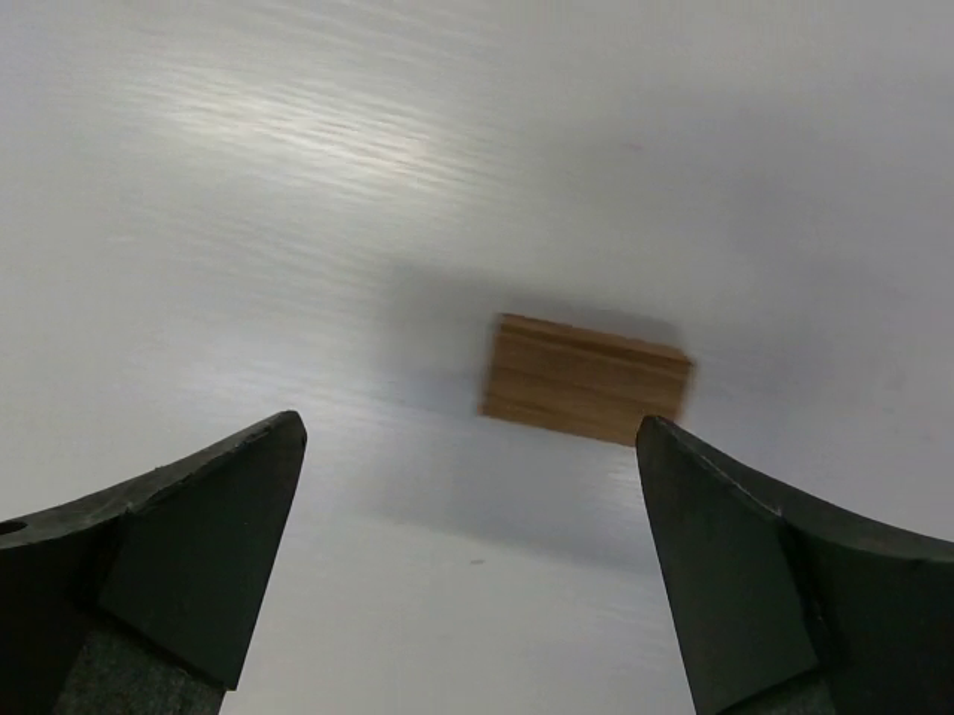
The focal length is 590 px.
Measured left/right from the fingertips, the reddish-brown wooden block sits 3.4 cm right.
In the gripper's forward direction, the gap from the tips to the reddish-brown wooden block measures 2.2 cm.
